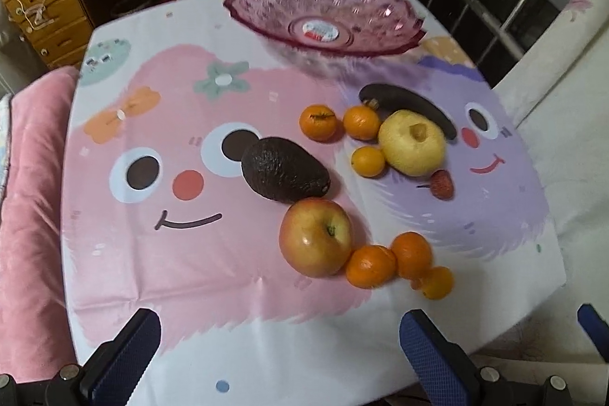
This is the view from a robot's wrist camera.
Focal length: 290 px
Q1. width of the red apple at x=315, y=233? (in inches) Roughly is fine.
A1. Around 2 in

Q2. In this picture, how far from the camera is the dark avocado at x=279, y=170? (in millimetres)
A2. Around 234 mm

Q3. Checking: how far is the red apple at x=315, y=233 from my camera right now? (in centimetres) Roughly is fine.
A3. Around 21 cm

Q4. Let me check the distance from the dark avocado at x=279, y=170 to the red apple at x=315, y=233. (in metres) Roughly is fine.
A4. Around 0.06 m

